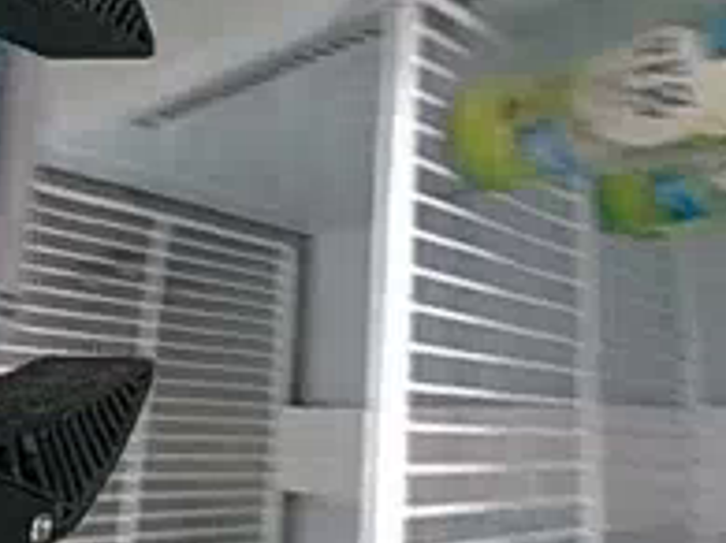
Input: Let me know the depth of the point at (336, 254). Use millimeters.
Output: I'd estimate 882 mm.
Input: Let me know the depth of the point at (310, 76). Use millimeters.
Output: I'd estimate 506 mm.
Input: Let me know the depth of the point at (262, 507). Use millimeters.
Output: I'd estimate 871 mm.
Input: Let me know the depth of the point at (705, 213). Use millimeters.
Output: I'd estimate 444 mm.
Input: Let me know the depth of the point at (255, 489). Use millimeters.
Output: I'd estimate 867 mm.
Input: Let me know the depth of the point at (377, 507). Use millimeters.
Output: I'd estimate 324 mm.
